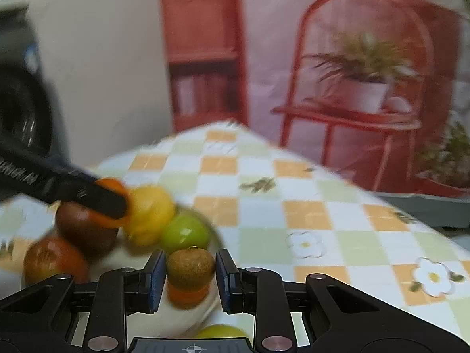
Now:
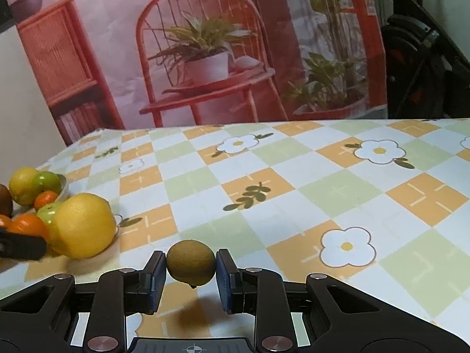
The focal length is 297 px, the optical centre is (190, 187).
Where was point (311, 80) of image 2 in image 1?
[445, 149]
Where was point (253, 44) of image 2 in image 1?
[413, 88]
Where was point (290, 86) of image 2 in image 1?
[425, 147]
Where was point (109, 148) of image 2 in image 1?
[260, 175]
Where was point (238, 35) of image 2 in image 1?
[404, 72]
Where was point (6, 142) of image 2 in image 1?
[96, 75]
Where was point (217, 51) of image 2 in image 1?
[378, 80]
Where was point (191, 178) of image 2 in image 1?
hidden
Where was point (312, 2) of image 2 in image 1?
out of view
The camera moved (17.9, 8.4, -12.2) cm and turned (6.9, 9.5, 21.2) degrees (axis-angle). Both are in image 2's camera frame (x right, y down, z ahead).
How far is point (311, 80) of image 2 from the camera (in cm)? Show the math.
Same point in image 1: (445, 149)
Lens distortion: too large to triangulate
Estimated depth ≈ 93.9 cm
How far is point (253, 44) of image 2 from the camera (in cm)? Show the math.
Same point in image 1: (413, 88)
Lens distortion: too large to triangulate
Estimated depth ≈ 86.3 cm
